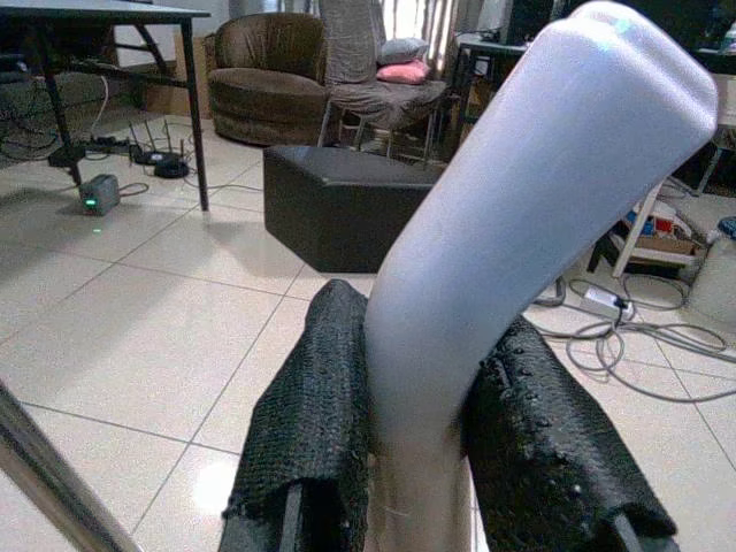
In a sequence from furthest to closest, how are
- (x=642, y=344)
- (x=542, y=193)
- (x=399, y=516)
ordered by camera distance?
(x=642, y=344)
(x=399, y=516)
(x=542, y=193)

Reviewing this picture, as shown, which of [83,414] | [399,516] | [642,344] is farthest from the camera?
[642,344]

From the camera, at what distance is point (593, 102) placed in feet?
0.192

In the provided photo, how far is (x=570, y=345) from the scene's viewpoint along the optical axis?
117.6cm

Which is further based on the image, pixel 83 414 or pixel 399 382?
pixel 83 414

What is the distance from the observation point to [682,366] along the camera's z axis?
1.137m

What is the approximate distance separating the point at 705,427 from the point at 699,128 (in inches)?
46.35

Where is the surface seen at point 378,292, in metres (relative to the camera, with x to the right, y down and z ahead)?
(0.001, 0.003, 0.075)

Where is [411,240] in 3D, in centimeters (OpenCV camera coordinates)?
(0.6, -0.5, 7.1)

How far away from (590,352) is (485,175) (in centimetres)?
123.5

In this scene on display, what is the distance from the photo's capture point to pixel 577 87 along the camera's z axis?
5.9cm

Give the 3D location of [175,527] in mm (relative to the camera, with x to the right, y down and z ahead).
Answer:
(-302, 393, 722)

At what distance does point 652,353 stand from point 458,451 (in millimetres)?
1306

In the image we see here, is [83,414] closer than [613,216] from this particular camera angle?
No

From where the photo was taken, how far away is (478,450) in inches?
2.67

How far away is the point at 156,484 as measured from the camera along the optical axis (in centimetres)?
77.4

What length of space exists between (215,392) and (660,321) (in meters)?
1.184

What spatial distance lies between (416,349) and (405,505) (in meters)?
0.035

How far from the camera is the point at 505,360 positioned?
68 millimetres

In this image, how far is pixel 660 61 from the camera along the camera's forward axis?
2.41 inches

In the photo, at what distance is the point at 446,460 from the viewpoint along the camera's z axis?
8.0cm

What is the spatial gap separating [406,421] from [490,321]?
0.022 metres

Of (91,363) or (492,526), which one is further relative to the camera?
(91,363)
